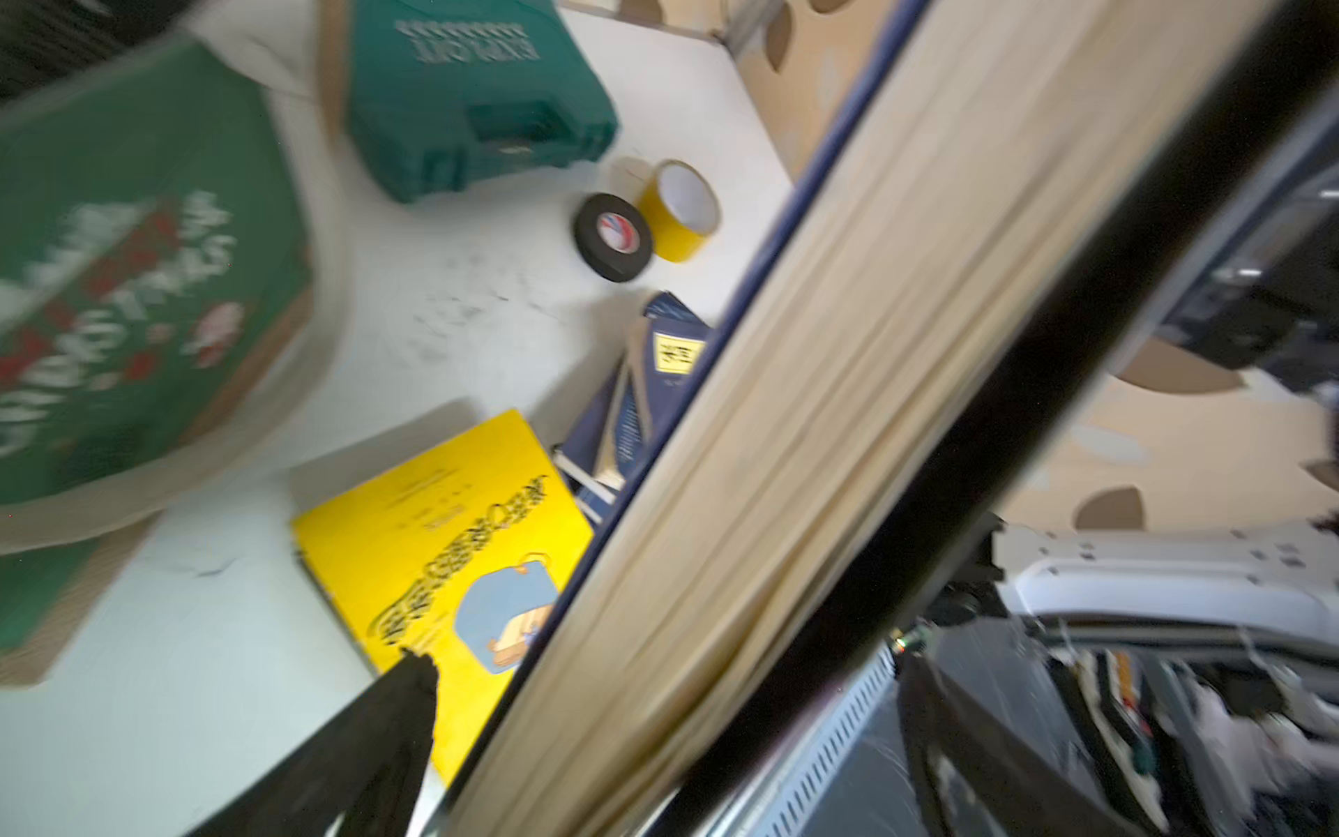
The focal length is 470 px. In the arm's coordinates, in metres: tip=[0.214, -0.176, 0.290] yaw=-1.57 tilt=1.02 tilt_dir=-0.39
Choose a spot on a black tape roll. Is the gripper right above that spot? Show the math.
Black tape roll: at (611, 236)
Spot straight below the gripper: (456, 662)
Gap right in the image ≈ 0.083 m
Gap up in the image ≈ 0.360 m
Image right, in the arm's axes = (cos(yaw), sin(yaw)) = (cos(-1.57), sin(-1.57)) = (0.001, -1.000)
Image up, in the arm's axes = (-sin(yaw), cos(yaw)) = (1.000, 0.001)
Move = gap right × image right + gap up × image up = 0.083 × (0.001, -1.000) + 0.360 × (1.000, 0.001) = (0.360, -0.083) m
New position = tip + move = (0.214, -0.176) + (0.360, -0.083) = (0.574, -0.259) m
Length of the move = √(0.360² + (-0.083)²) = 0.369 m
Lined up (within 0.02 m)? 0.369 ≥ 0.02, so no
